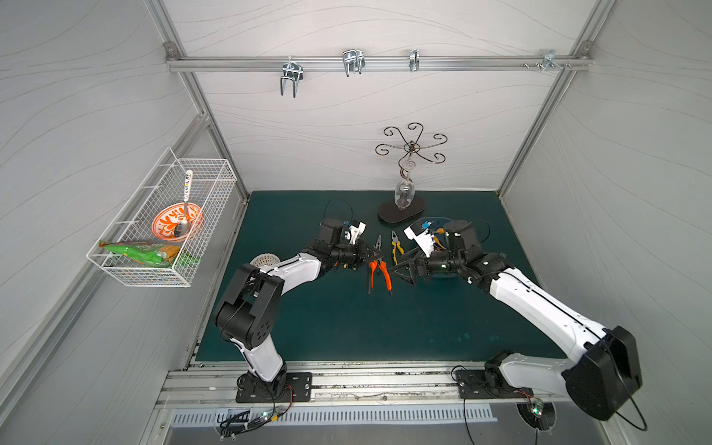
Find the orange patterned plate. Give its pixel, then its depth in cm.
(164, 223), 68.4 cm
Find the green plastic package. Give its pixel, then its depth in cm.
(168, 255), 56.9 cm
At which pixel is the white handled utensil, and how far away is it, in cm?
(185, 223), 68.4 cm
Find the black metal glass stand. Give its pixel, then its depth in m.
(389, 213), 1.152 m
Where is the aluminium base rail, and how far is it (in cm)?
(333, 385), 76.3 cm
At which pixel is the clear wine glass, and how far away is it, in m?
(405, 192), 0.980 m
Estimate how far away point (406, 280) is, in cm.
69.1
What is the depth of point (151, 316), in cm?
71.3
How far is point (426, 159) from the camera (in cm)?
89.6
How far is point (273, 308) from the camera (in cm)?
48.8
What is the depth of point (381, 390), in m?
0.753
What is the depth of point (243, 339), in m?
0.467
